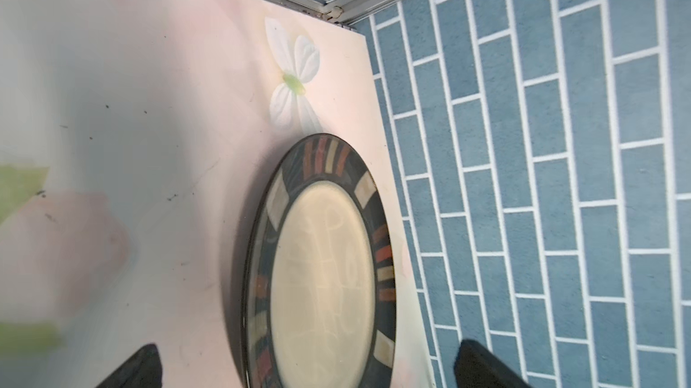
Gripper pointing at the frontmost plate at column 338, row 268 with under 4 cm of offset from its axis?
(a) Yes
(b) No
b
distance from camera to the frontmost plate at column 338, row 268?
(a) 43.6 cm
(b) 26.1 cm
(c) 15.7 cm
(d) 9.4 cm
b
